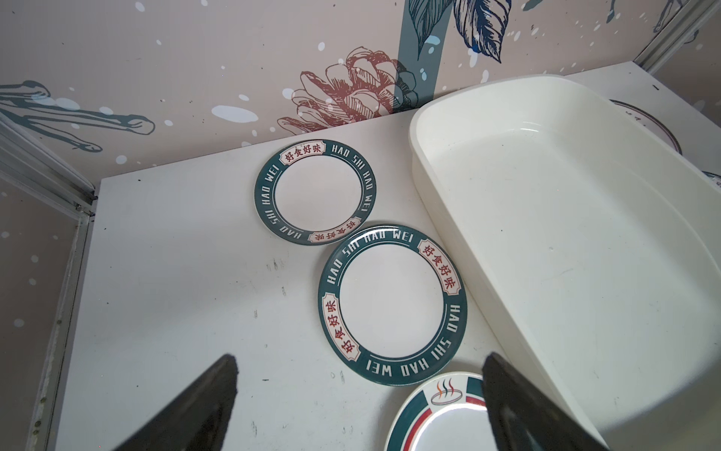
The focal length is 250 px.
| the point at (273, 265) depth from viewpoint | 33.8cm |
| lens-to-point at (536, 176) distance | 41.5cm |
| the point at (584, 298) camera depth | 32.5cm |
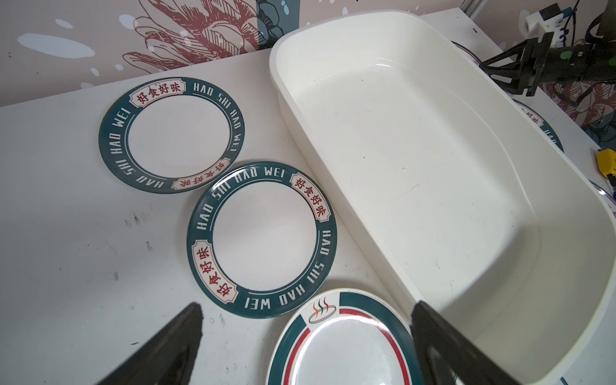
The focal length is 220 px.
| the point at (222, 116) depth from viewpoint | 32.9cm |
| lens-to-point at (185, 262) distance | 25.4cm |
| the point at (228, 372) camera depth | 22.4cm |
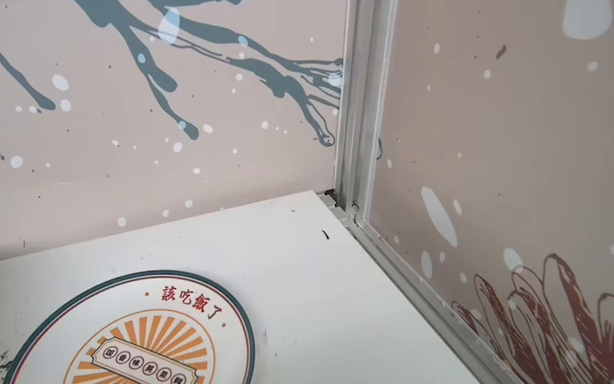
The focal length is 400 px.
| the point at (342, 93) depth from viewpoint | 49.7cm |
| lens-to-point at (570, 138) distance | 28.1cm |
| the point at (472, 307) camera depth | 39.8cm |
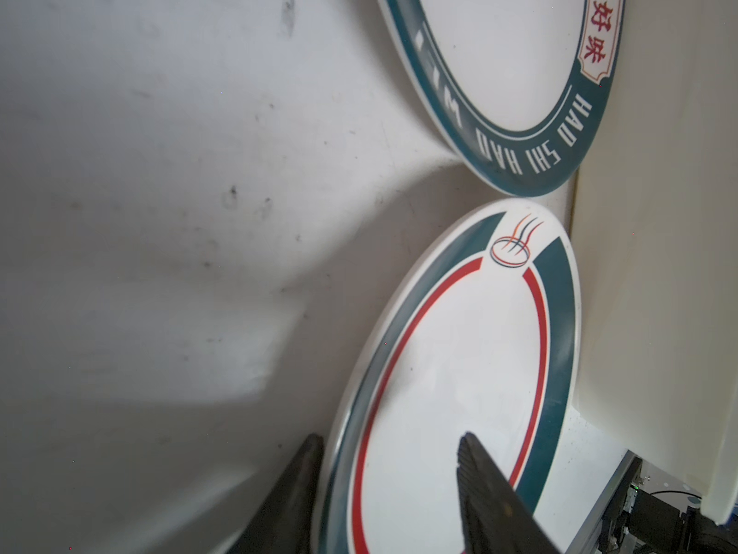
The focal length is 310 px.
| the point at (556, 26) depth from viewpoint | 13.7cm |
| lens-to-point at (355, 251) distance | 9.2cm |
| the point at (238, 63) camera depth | 6.6cm |
